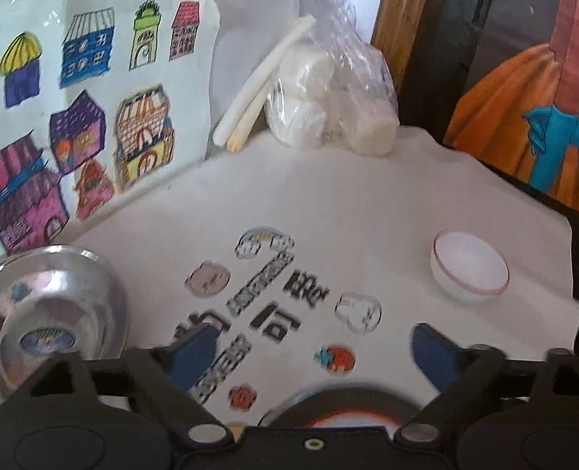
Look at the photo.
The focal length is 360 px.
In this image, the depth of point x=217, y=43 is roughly 379 millimeters.
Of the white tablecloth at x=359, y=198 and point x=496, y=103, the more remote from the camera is point x=496, y=103.
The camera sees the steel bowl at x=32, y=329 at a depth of 229 millimeters.
